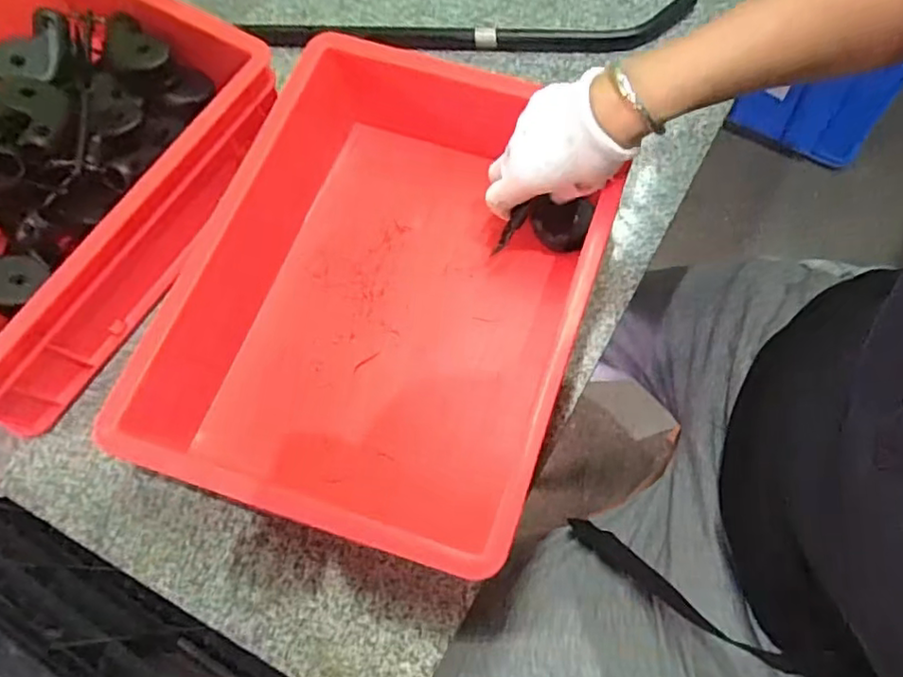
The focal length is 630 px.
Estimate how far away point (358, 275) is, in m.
0.419
